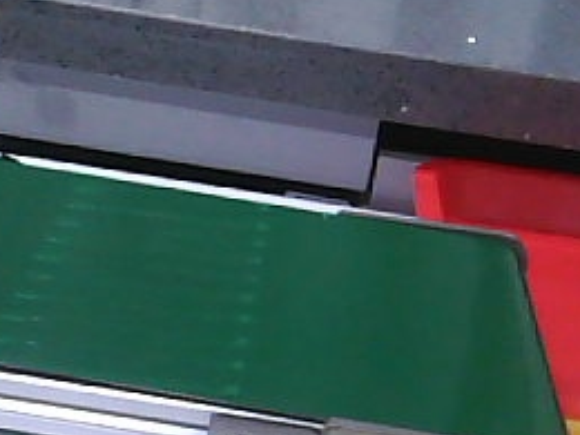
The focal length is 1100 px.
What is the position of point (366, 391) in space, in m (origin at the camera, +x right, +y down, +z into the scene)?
(0.024, 0.054, 0.340)

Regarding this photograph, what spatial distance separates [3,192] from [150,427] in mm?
149

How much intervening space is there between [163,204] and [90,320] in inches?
3.80

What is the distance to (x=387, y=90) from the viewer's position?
602mm

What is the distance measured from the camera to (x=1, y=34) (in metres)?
0.611

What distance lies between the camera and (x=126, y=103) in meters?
0.636

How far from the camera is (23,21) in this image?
0.606 m

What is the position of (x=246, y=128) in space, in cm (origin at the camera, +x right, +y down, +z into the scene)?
(-2.5, -5.1, 63.8)

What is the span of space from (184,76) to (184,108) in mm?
28

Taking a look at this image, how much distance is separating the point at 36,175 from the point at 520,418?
0.223 metres

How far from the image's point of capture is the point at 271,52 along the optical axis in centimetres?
60.0

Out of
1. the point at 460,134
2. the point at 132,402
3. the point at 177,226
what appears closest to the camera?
the point at 132,402

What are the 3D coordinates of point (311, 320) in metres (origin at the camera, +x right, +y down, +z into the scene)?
(0.007, 0.035, 0.376)

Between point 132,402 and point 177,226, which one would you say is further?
point 177,226

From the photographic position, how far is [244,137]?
640mm

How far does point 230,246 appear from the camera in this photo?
1.370ft

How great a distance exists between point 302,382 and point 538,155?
332mm

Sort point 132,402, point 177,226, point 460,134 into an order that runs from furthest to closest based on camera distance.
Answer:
1. point 460,134
2. point 177,226
3. point 132,402

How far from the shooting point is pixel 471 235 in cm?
45.5

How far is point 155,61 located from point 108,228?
21.3 centimetres

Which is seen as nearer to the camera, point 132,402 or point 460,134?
point 132,402

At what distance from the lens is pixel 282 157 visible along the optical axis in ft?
2.116
